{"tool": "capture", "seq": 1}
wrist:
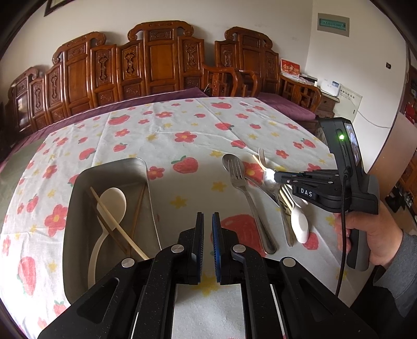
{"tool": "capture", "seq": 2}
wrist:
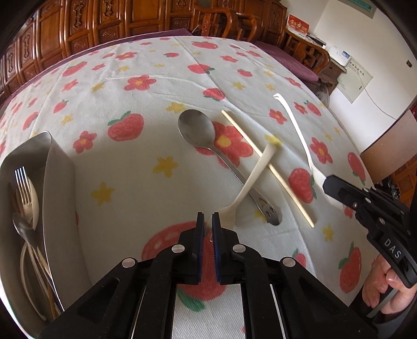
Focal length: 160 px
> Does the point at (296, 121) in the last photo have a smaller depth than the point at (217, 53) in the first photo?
Yes
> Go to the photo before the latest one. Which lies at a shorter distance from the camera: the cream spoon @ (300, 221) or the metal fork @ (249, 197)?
The cream spoon
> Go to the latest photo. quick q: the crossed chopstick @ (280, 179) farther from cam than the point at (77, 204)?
Yes
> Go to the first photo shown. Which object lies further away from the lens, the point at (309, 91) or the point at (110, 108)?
The point at (309, 91)
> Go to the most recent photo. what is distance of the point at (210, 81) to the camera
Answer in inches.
About 9.7 inches
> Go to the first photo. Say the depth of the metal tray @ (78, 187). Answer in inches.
About 7.2 inches
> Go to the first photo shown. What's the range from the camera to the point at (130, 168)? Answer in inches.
About 9.1 inches
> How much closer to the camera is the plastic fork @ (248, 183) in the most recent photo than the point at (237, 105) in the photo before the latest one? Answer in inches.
16.5 inches
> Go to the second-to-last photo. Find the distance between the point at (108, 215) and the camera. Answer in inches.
About 7.3 inches
